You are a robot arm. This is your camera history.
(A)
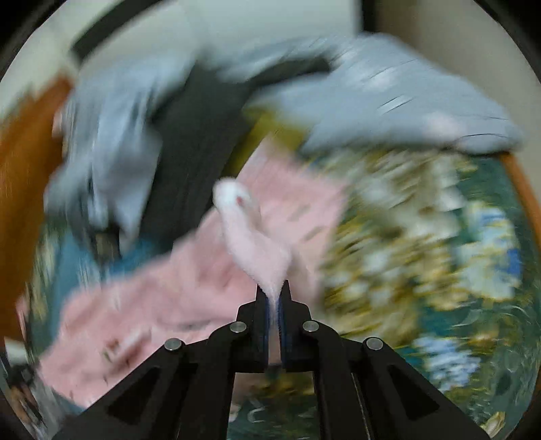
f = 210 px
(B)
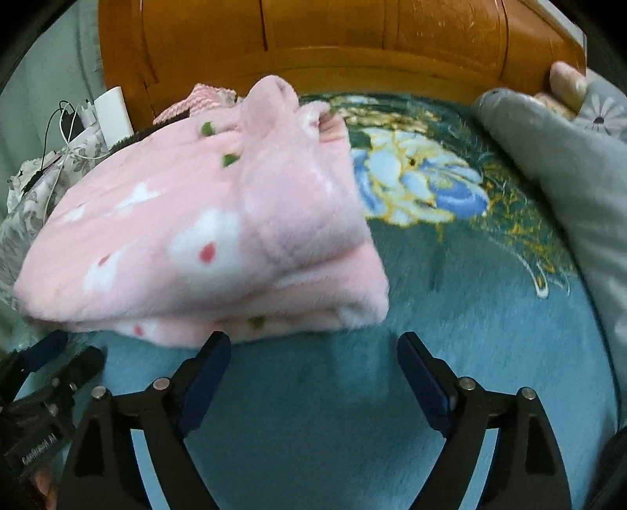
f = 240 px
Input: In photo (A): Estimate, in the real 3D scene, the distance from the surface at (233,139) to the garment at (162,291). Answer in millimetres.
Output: 245 mm
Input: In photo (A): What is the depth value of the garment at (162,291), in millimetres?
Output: 249 mm
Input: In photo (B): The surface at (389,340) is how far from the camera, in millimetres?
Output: 124 mm
